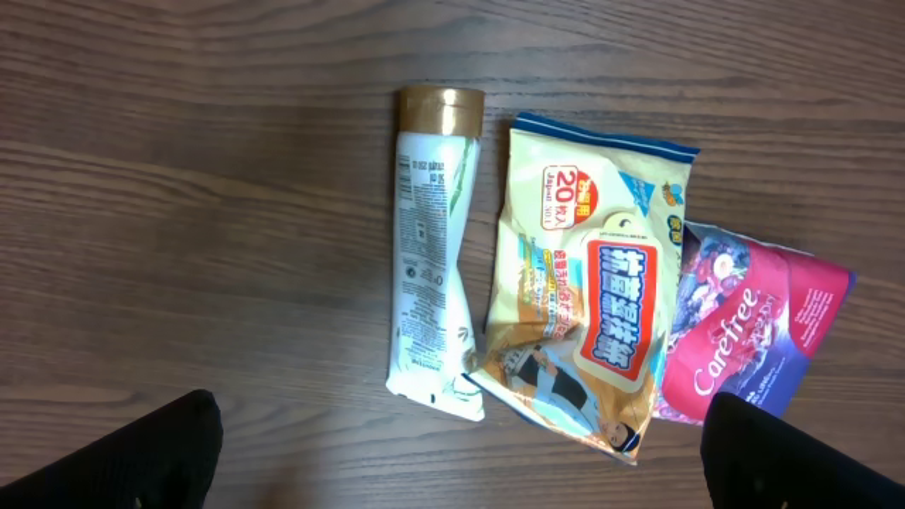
If I nudge the packet @ x=588, y=242 horizontally to decrease its separation from the gripper, does it move right or left?
Left.

If a cursor that belongs on the packet @ x=588, y=242 sat on the shiny gold cap @ x=441, y=110 instead, which way would it be off, left or right?
Left.

